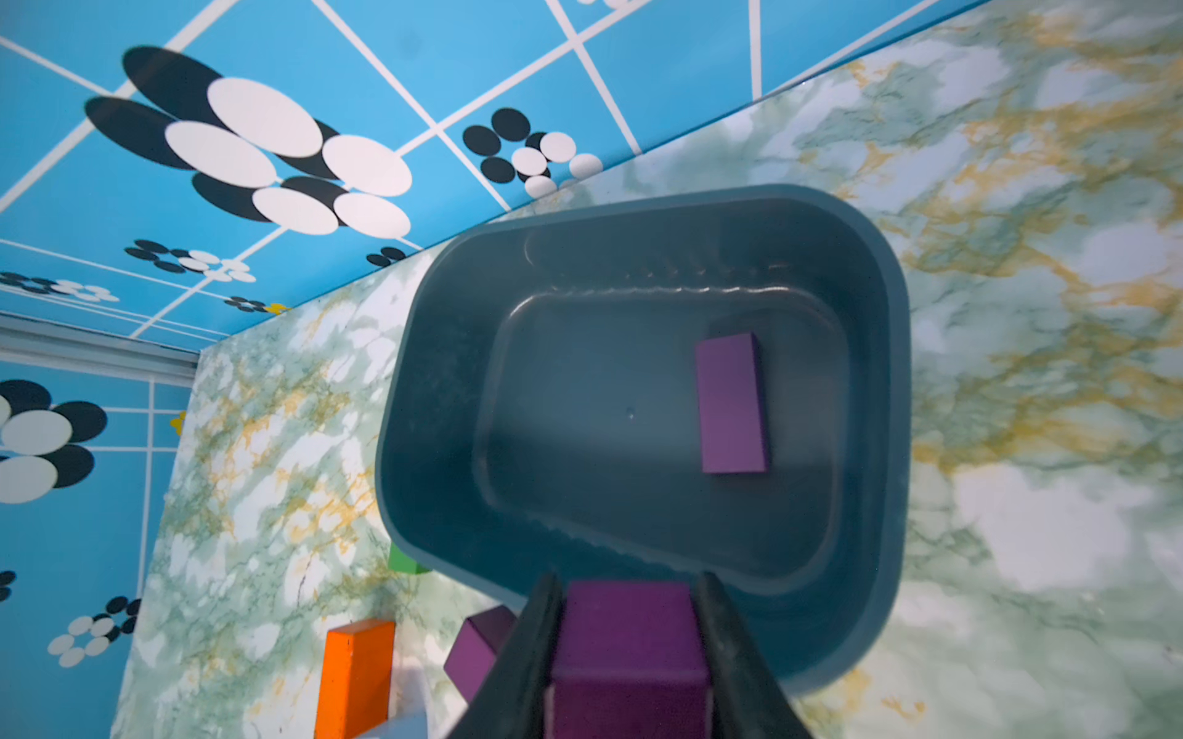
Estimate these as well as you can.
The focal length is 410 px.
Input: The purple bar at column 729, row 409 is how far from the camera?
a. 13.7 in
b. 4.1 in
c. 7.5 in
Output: c. 7.5 in
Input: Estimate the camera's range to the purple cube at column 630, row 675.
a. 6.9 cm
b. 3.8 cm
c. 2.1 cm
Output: a. 6.9 cm
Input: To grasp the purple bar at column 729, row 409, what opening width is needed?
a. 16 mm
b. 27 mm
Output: b. 27 mm
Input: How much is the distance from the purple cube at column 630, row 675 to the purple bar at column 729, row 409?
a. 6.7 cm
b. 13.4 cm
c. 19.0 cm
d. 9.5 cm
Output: b. 13.4 cm
